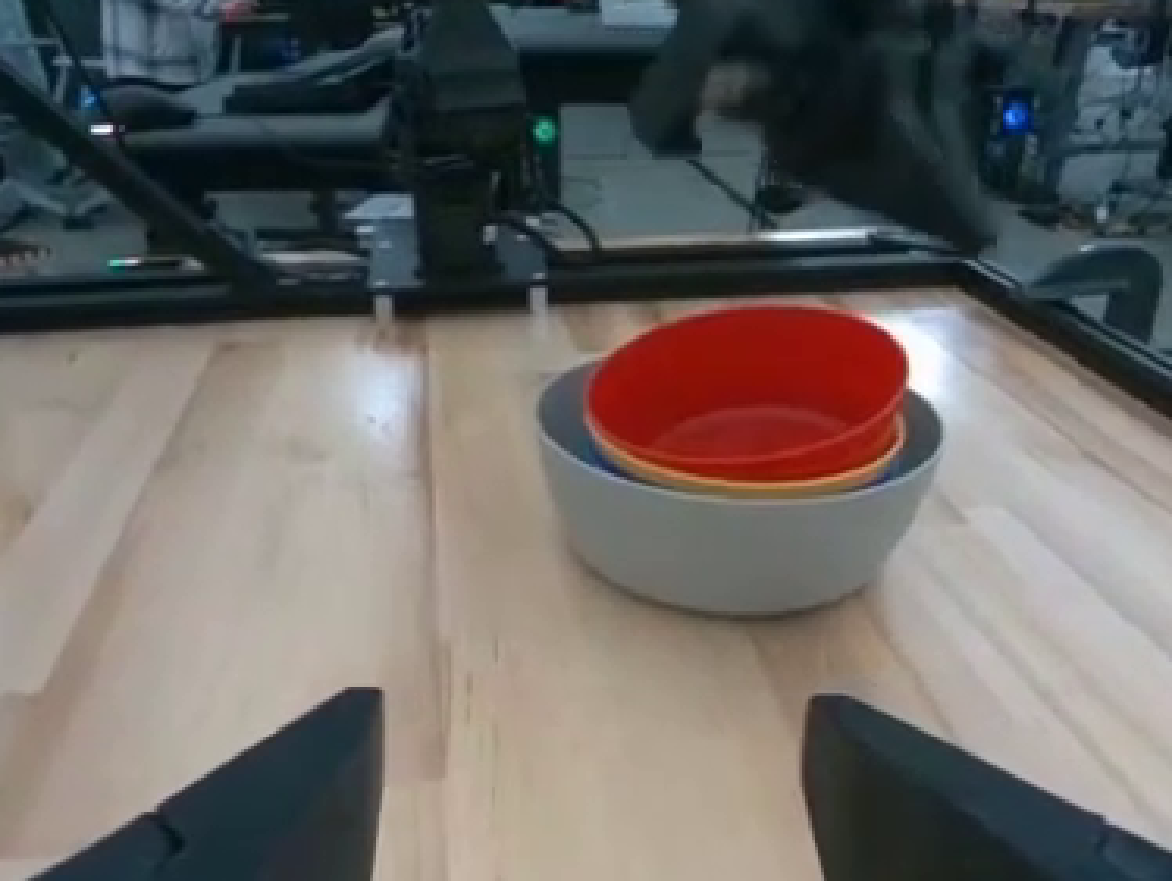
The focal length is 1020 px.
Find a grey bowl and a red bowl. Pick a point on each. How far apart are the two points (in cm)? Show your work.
Grey bowl: pixel (731, 534), depth ≈ 35.8 cm
Red bowl: pixel (744, 384), depth ≈ 44.3 cm
Offset across the image ≈ 7.1 cm
Depth offset = 44.3 - 35.8 = 8.5 cm
Distance = √(offset across the image² + depth offset²) = √(7.1² + 8.5²) = 11.1 cm
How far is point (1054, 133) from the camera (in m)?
3.64
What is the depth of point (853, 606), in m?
0.40
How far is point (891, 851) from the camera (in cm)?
8.6
